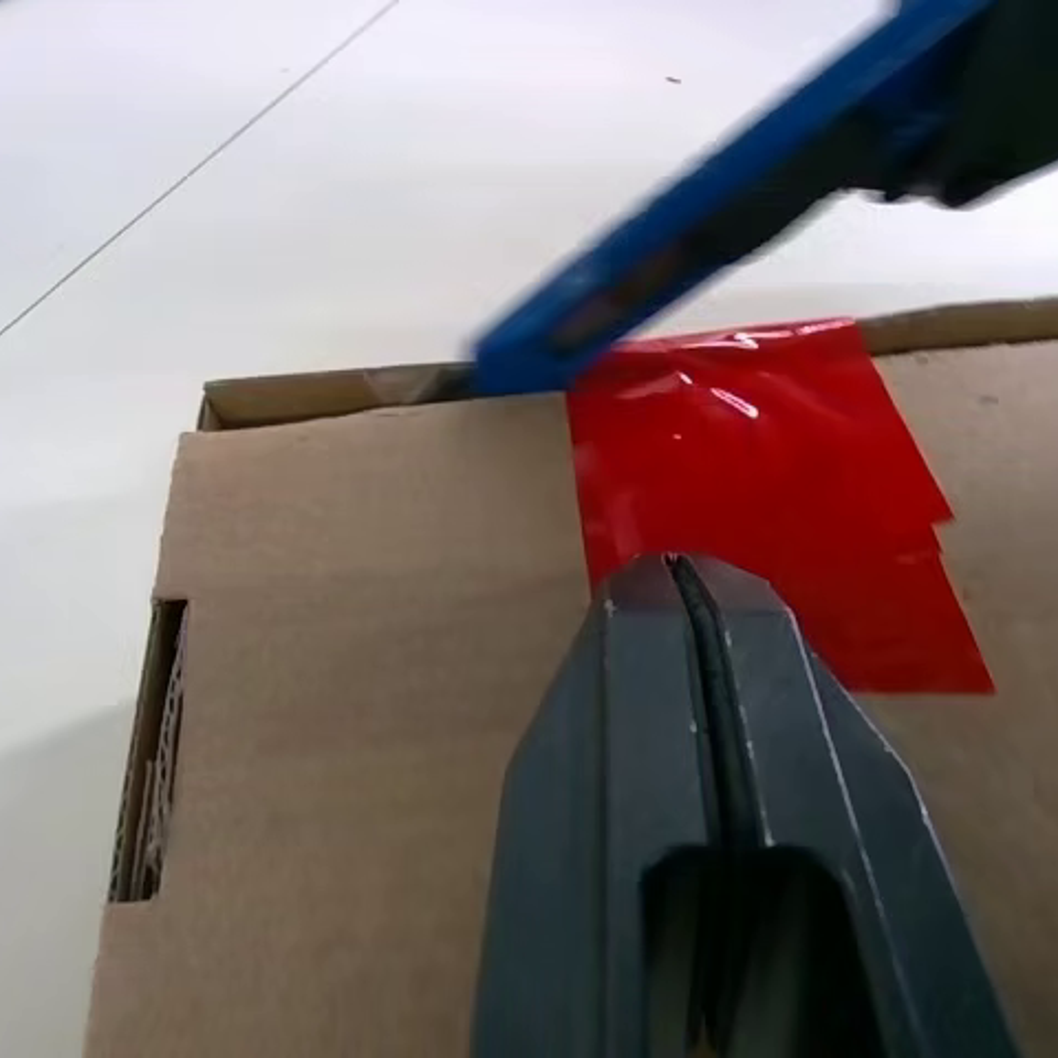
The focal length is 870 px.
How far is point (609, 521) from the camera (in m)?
0.110
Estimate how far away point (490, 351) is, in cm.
12.6
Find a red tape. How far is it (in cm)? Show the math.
Location: (759, 450)
Opposite edges: (586, 542), (945, 501)
Apparent size = sqrt((945 - 586)^2 + (542 - 501)^2) = 361 px
Real size ≈ 4.8 cm
Depth = focal length * real size / apparent size = 870 * 4.8 / 361 = 11.6 cm
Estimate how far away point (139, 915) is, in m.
0.081
